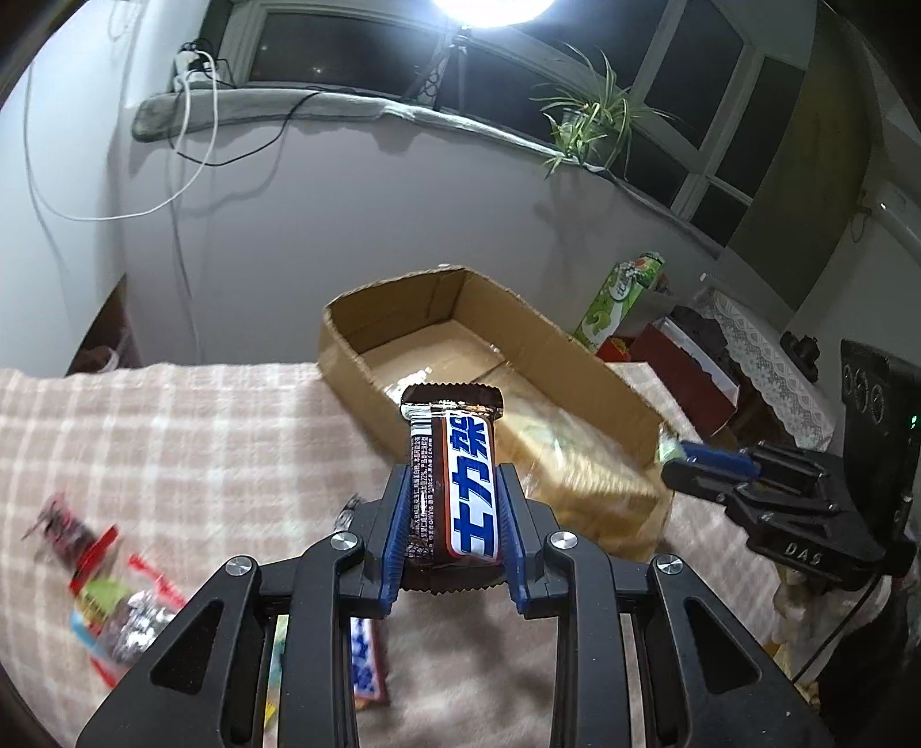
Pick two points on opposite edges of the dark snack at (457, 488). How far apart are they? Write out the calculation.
Actual size ≈ 2.5 cm
Endpoints: (412, 488), (495, 488)
Size in the image = 495 - 412 = 83 px
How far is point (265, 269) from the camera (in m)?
0.549
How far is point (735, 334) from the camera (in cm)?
90.7
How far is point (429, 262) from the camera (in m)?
0.655
